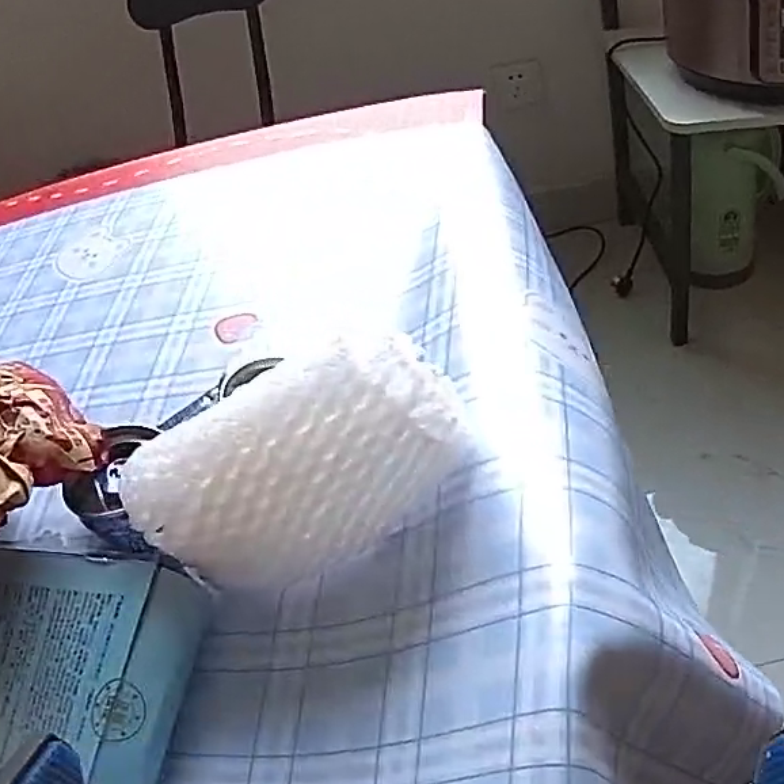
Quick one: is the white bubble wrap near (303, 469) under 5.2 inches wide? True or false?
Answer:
true
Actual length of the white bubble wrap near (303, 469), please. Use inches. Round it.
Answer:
5
